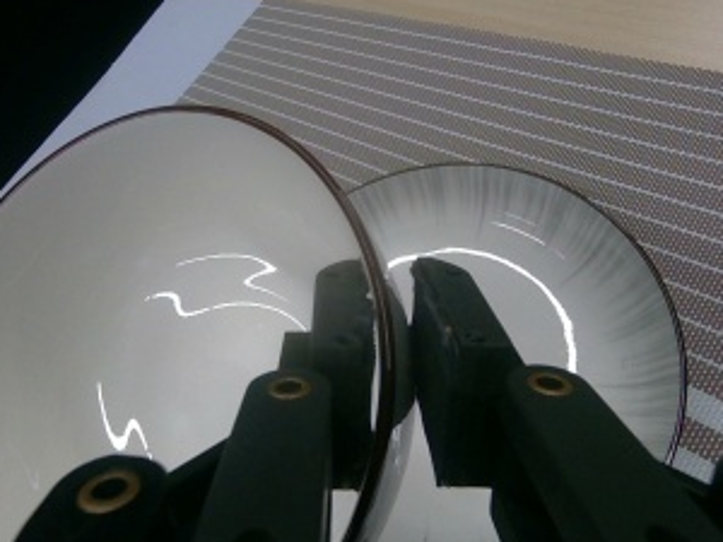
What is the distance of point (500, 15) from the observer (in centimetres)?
36.0

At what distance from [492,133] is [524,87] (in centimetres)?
3.5

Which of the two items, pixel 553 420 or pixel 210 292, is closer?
pixel 553 420

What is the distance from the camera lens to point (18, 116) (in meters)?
0.48

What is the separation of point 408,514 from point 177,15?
0.46 metres

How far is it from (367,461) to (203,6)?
0.49m

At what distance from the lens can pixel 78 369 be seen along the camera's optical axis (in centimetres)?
16.2

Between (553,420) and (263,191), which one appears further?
(263,191)

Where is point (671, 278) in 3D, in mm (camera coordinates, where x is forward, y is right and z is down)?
(225, 130, 3)

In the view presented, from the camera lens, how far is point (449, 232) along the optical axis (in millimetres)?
257

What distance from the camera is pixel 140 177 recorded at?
133 mm

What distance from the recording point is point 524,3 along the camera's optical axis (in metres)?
0.36

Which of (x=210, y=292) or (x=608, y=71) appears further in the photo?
(x=608, y=71)

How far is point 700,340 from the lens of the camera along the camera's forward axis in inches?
8.28

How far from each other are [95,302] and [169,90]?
311mm

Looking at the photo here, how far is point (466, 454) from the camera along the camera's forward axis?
77 millimetres

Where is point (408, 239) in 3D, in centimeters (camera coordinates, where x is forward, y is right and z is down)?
(26.4, 2.3, -1.6)
